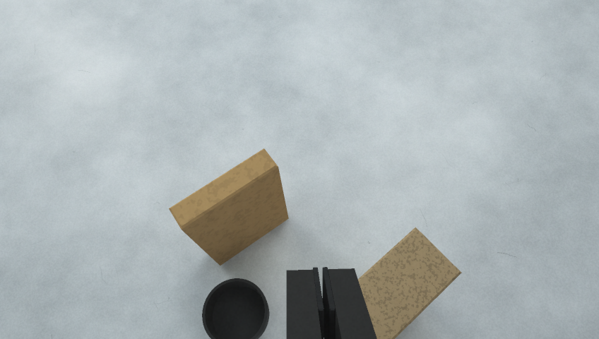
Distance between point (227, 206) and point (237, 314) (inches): 2.7 inches
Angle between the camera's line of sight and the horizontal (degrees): 65 deg
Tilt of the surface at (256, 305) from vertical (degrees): 90 deg
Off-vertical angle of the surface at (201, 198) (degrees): 90 deg
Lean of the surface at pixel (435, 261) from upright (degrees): 90 deg
